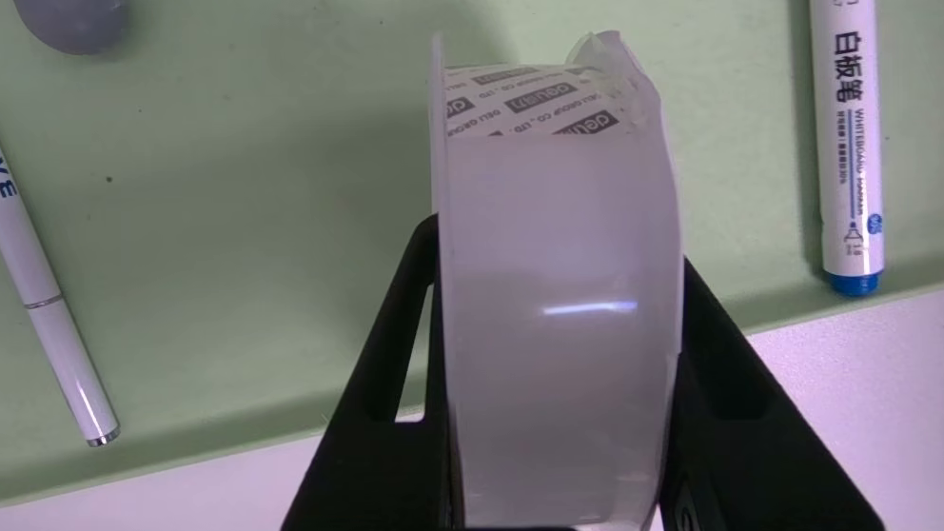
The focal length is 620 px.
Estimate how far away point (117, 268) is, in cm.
18.2
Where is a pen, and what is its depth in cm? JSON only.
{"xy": [855, 71], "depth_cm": 17.3}
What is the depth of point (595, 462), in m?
0.089
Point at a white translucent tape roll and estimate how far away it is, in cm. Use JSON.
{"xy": [551, 165], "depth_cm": 8.8}
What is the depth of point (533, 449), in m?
0.088
